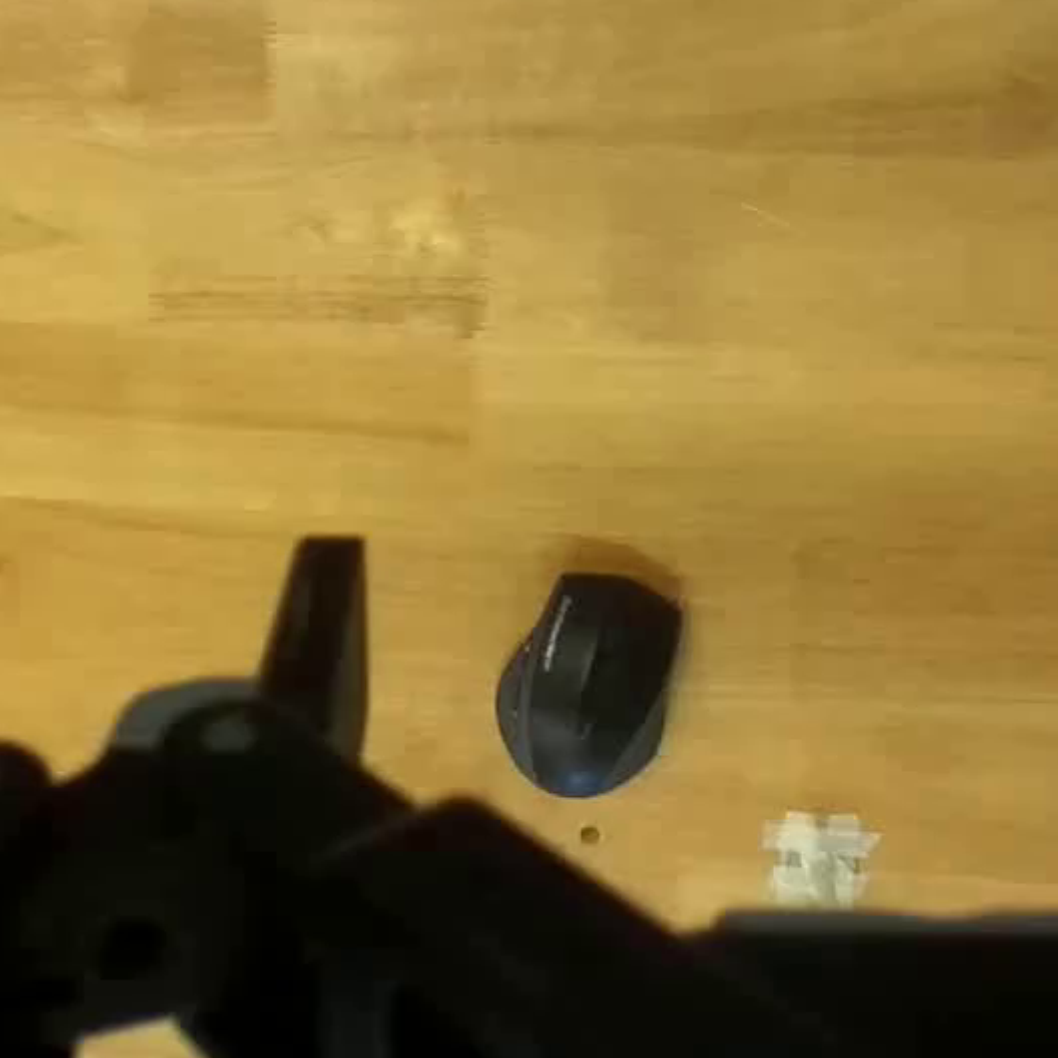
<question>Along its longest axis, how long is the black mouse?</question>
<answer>About 9.4 centimetres</answer>
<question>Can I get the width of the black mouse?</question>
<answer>About 6.7 centimetres</answer>
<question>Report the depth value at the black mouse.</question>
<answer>About 58.9 centimetres</answer>
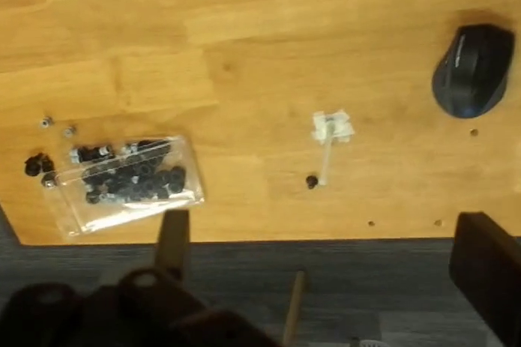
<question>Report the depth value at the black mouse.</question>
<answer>About 54.6 centimetres</answer>
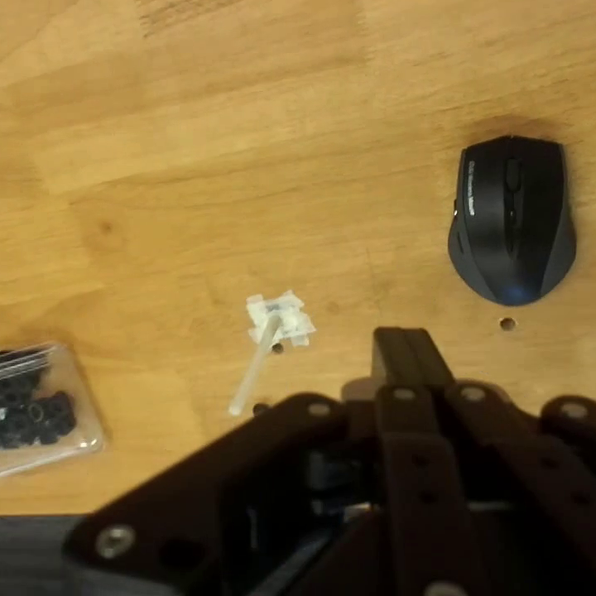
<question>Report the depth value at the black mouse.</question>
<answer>About 33.8 centimetres</answer>
